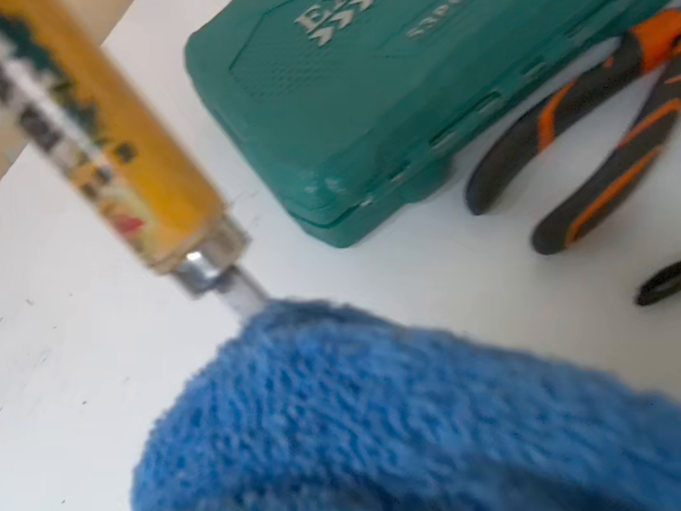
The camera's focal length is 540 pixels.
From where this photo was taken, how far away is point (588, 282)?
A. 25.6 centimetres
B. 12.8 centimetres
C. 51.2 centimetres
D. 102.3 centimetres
A
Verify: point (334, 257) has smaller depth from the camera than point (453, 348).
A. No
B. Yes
A
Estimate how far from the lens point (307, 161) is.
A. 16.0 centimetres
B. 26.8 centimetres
B
